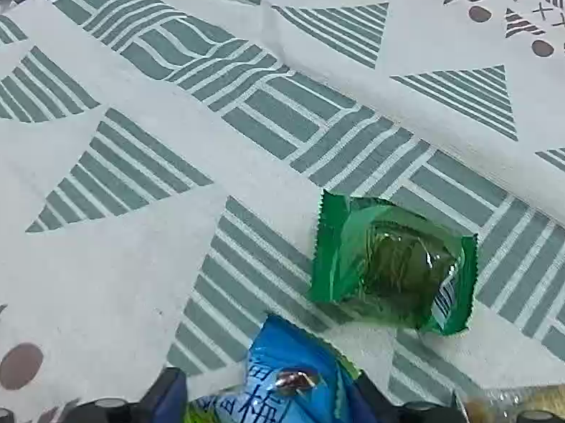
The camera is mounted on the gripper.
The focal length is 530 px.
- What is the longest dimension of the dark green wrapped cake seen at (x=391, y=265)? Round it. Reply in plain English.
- At full length, the dark green wrapped cake seen at (x=391, y=265) measures close to 2 inches.
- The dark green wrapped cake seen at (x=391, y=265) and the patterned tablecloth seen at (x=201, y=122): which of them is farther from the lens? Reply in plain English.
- Between the dark green wrapped cake seen at (x=391, y=265) and the patterned tablecloth seen at (x=201, y=122), the more distant from the lens is the patterned tablecloth.
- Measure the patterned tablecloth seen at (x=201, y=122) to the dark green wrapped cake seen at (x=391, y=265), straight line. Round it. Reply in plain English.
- The patterned tablecloth seen at (x=201, y=122) and the dark green wrapped cake seen at (x=391, y=265) sit about 5 inches from each other.
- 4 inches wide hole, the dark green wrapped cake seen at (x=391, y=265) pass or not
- Yes
